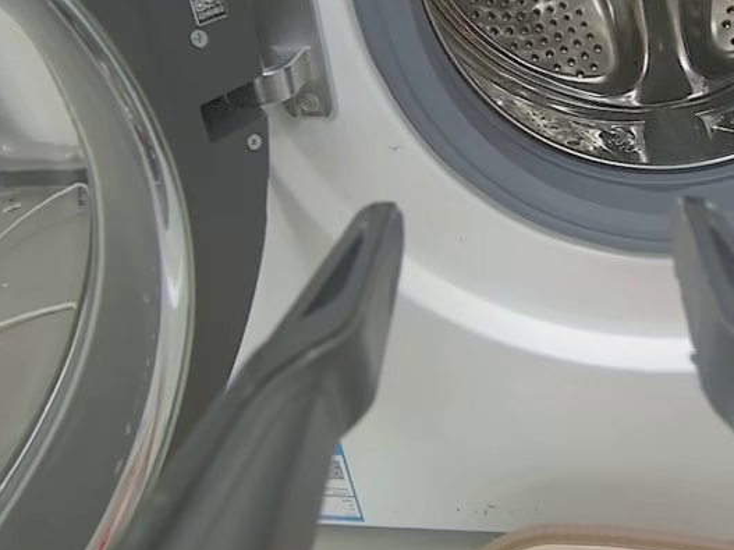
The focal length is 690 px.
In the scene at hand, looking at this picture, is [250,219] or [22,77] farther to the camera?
[250,219]

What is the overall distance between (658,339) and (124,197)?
1.113 feet

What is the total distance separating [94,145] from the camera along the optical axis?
0.744ft

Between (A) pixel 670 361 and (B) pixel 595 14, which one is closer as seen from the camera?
(A) pixel 670 361

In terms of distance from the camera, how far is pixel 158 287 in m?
0.24

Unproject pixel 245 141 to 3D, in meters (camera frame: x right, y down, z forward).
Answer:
(-0.056, -0.064, 0.346)

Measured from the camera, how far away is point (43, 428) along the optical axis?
305 mm

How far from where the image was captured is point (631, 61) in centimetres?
69.9

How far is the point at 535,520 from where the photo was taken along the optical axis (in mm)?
575

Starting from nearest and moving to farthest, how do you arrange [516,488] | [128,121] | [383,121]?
[128,121], [383,121], [516,488]

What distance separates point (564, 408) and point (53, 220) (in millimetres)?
335

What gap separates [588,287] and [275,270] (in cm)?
19.5

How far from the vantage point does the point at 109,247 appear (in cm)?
26.4

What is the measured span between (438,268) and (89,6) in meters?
0.25

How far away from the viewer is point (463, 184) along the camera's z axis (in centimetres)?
41.0

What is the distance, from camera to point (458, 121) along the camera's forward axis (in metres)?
0.38

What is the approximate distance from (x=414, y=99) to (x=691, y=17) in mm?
444

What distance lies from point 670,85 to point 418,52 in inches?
18.32

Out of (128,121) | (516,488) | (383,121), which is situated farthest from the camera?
(516,488)

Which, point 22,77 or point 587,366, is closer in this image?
point 22,77

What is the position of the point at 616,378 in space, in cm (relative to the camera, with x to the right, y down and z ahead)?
(16.3, 7.1, 44.9)

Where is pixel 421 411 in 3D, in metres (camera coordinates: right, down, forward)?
(0.040, 0.097, 0.516)

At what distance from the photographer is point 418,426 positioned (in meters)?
0.53
